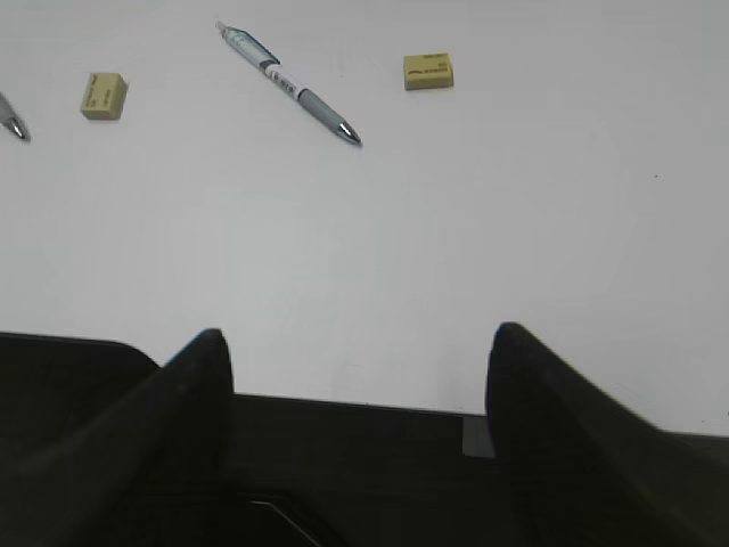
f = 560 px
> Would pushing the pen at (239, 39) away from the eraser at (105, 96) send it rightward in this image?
yes
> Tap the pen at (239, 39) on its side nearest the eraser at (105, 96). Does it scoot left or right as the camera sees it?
right
